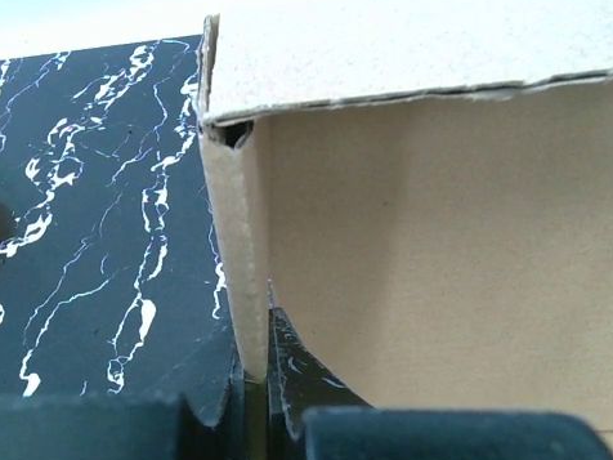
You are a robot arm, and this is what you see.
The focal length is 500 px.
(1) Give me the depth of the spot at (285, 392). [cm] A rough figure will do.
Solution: 8
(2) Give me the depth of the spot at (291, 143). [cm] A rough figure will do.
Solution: 14
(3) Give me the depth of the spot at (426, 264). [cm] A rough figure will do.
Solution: 16
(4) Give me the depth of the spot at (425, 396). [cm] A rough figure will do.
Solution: 19
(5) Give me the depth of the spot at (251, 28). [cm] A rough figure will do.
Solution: 10
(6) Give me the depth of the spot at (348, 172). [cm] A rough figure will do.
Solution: 15
